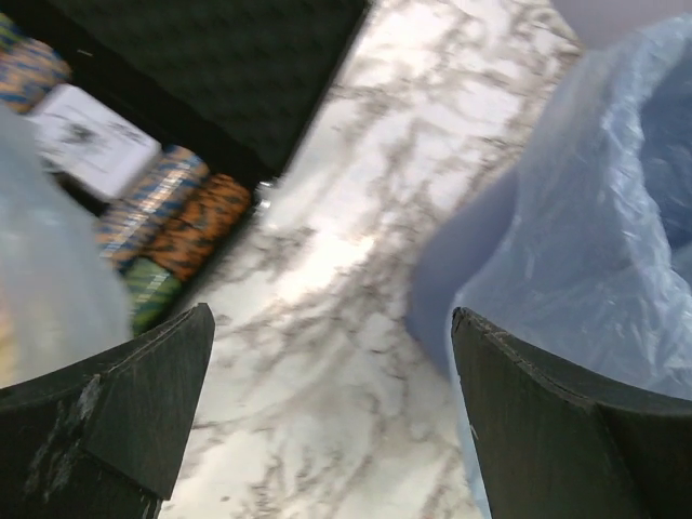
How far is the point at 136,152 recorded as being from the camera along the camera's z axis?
36.4 cm

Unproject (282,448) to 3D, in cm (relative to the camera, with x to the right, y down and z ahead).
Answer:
(-5.8, 16.0, 36.8)

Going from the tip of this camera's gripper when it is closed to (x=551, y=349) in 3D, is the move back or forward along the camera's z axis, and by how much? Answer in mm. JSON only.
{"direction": "forward", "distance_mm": 60}

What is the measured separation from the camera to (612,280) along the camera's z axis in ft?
0.593

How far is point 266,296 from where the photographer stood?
0.399m

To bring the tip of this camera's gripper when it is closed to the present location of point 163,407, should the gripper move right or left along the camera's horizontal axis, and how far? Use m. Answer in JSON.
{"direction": "left", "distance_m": 0.042}

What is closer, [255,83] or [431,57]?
[255,83]

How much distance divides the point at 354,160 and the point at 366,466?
312 millimetres

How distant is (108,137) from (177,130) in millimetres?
57

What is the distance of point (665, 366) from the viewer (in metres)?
0.173

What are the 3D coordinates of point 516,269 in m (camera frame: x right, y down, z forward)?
(0.089, 0.003, 0.224)

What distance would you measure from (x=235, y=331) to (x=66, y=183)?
18.7 centimetres

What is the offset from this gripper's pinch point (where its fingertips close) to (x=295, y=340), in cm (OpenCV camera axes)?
(-4.3, 5.2, 24.7)

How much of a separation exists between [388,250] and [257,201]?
0.488ft

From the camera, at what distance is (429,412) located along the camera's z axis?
0.419 metres

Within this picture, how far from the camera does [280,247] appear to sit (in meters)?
0.416

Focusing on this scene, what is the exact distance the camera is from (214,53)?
1.065 ft

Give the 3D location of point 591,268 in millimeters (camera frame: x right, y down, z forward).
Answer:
(109, 2, 188)

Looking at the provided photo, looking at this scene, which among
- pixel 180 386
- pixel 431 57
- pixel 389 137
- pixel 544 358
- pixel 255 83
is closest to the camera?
pixel 544 358

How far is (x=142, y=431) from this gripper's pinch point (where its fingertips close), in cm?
6.9

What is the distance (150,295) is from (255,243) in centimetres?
11.3

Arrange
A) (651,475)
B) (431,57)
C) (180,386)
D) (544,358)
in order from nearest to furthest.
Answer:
1. (651,475)
2. (544,358)
3. (180,386)
4. (431,57)

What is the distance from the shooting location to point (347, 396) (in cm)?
39.7

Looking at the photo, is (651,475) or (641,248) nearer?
(651,475)

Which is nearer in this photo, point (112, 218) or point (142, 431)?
point (142, 431)

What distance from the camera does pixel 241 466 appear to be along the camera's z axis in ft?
1.161

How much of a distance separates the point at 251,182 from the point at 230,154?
0.102ft
